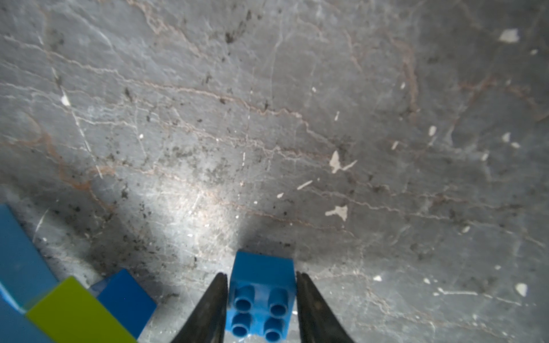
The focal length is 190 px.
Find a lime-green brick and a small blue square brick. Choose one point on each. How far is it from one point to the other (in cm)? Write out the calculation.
Lime-green brick: at (73, 318), depth ~ 8.7 cm
Small blue square brick: at (262, 285), depth ~ 8.9 cm
Offset across the image ~ 8.7 cm
Depth offset = 8.9 - 8.7 = 0.2 cm
Straight-line distance = sqrt(offset across the image**2 + depth offset**2) = sqrt(8.7**2 + 0.2**2) = 8.7 cm
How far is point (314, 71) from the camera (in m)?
0.080
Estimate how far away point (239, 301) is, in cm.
8.9
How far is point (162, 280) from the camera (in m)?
0.116
